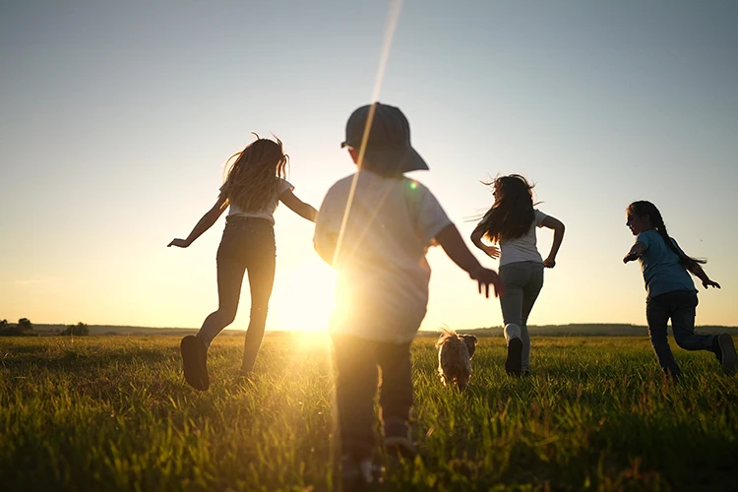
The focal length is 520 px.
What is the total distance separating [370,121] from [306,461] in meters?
2.02

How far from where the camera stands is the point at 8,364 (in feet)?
30.7

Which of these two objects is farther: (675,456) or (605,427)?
(605,427)

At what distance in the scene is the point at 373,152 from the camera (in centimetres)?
296

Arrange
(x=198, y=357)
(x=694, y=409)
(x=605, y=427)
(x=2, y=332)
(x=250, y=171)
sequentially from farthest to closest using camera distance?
1. (x=2, y=332)
2. (x=250, y=171)
3. (x=198, y=357)
4. (x=694, y=409)
5. (x=605, y=427)

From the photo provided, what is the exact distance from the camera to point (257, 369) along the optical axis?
8.45 meters

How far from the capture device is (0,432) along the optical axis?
11.7 feet

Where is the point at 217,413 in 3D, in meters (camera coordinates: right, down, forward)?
(-1.29, 1.43, 4.45)

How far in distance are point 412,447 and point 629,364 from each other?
7.17m

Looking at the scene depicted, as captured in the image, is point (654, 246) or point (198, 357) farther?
point (654, 246)

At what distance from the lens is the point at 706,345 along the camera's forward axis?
6188 millimetres

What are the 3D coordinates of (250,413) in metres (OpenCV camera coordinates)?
(-1.01, 1.43, 4.45)

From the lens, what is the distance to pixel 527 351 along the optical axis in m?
6.96

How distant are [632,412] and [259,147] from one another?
4603 mm

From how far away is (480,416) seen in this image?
12.5 feet

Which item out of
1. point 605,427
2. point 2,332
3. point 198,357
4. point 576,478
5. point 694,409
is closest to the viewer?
point 576,478

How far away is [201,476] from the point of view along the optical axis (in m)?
2.62

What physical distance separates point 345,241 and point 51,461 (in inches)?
81.1

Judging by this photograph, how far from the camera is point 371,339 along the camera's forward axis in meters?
2.70

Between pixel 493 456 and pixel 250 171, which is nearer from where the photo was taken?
pixel 493 456

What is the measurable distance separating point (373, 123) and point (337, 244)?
0.71 m

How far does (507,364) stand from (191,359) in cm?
389

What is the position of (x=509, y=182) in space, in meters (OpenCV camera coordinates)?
(1.90, -0.86, 7.05)
